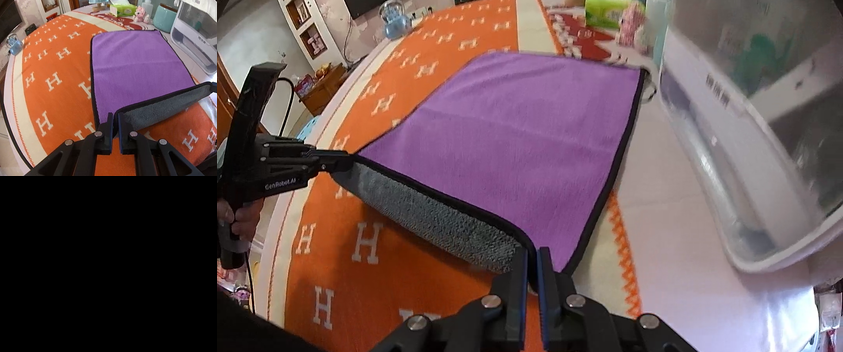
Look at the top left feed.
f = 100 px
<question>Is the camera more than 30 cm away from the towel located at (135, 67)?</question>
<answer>no</answer>
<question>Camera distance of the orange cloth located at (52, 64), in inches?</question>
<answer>10.2 in</answer>
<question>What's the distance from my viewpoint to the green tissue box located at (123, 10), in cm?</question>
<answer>37.8 cm</answer>
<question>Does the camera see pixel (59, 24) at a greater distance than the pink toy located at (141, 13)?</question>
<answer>yes</answer>
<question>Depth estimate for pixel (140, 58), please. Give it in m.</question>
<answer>0.241 m</answer>
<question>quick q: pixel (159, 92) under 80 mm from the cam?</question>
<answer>no</answer>
